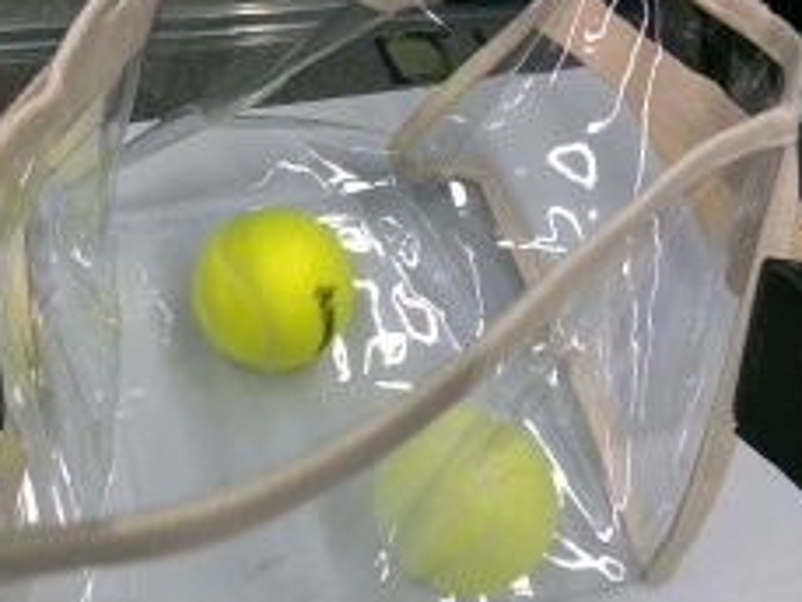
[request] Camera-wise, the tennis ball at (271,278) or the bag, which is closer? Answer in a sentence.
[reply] That's the tennis ball.
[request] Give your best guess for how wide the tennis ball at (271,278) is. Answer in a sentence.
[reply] I'd estimate 6 cm.
